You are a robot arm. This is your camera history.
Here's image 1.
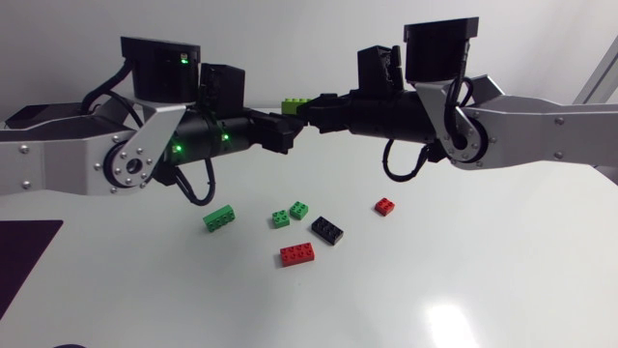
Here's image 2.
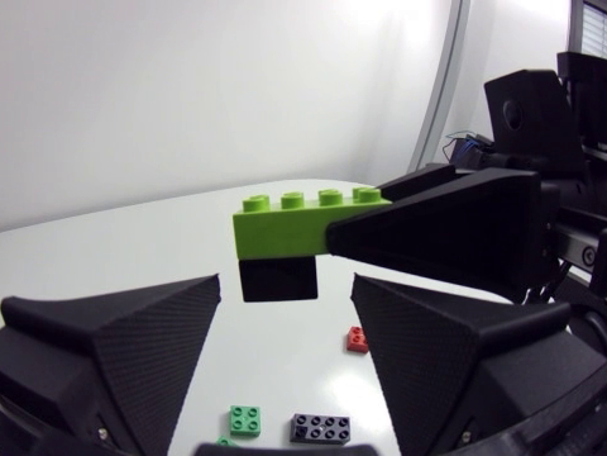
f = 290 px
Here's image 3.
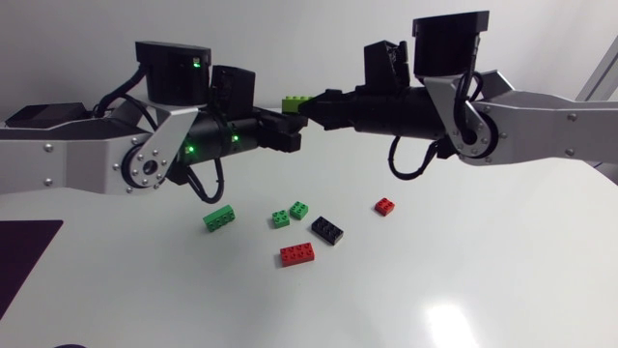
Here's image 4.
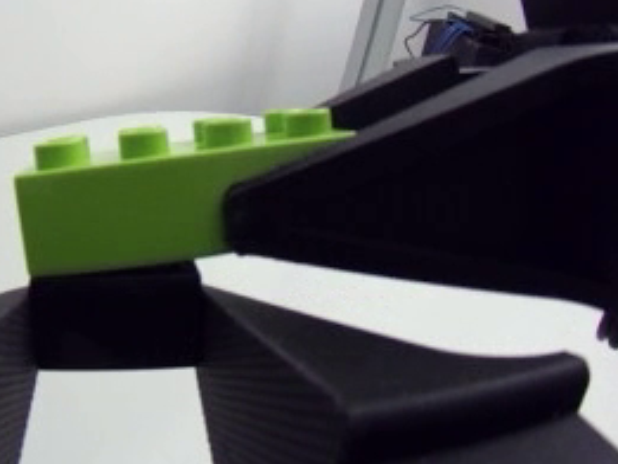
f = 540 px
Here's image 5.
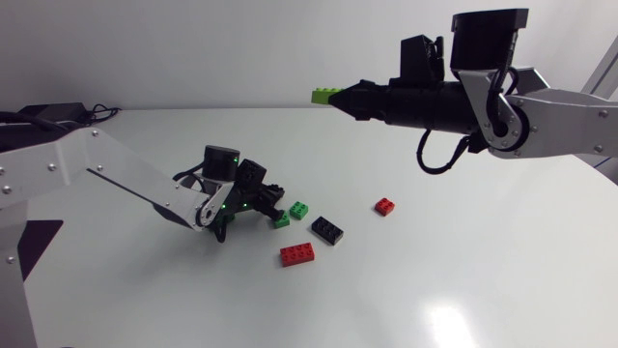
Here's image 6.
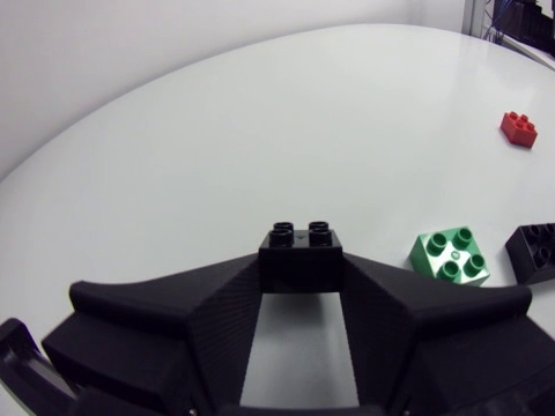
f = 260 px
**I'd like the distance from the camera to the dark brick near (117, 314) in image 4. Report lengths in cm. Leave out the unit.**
9.7

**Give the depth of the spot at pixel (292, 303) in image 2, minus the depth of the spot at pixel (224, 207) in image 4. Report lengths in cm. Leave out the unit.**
34.2

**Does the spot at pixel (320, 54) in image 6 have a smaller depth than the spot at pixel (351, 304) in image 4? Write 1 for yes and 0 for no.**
1

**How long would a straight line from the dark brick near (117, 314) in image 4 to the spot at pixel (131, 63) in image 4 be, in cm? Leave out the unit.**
75.2

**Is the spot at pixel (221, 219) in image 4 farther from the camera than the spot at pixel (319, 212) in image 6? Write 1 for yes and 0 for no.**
0

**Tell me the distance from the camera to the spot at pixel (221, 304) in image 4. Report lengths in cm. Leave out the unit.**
9.3

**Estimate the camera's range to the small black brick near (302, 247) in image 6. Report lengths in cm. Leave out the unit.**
10.2

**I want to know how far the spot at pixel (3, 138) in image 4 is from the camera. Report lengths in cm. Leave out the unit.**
60.1

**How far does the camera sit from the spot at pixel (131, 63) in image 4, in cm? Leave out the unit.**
75.9

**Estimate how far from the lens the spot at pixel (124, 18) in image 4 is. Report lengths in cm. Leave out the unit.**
70.0

